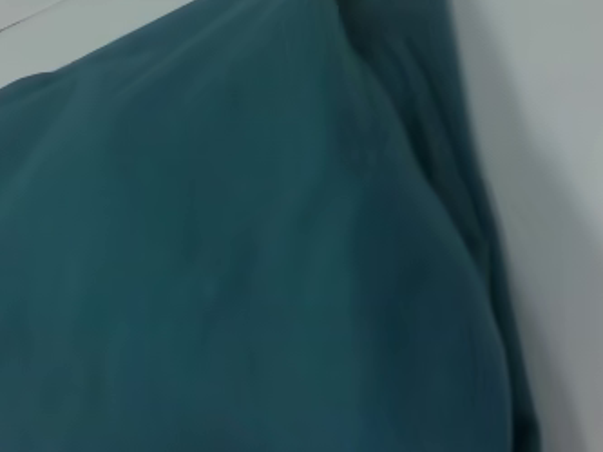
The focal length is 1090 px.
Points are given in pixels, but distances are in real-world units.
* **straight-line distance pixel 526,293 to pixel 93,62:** 196 mm.
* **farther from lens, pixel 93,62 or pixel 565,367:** Pixel 93,62.
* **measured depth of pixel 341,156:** 300 mm.
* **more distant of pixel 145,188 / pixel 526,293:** Pixel 145,188.
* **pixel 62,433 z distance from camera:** 299 mm.
